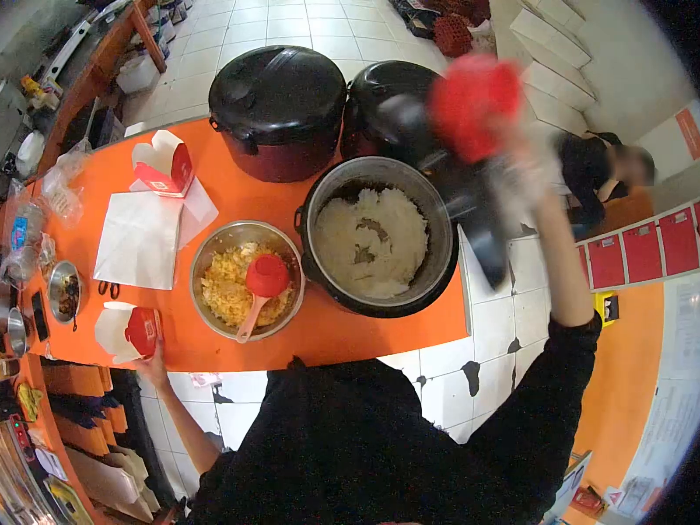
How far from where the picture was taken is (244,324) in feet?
1.583

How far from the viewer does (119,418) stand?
846 mm

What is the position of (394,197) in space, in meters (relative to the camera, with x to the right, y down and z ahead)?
(0.091, -0.130, 0.524)

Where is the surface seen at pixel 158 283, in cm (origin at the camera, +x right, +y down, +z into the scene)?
(-43.6, 5.0, 50.3)

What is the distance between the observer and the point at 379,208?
524 mm

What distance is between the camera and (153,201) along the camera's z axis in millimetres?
524

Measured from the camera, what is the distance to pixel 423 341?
0.610 metres

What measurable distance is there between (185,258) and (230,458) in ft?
1.467

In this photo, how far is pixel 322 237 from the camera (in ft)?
1.566

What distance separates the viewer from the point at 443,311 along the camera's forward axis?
0.612m

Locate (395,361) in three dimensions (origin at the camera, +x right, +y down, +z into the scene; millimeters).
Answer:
(266, 555, 1442)

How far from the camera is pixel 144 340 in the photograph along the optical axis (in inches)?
15.50

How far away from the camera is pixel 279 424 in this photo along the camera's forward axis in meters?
0.288

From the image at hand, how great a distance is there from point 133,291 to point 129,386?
1.118m

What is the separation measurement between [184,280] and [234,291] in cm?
13.7
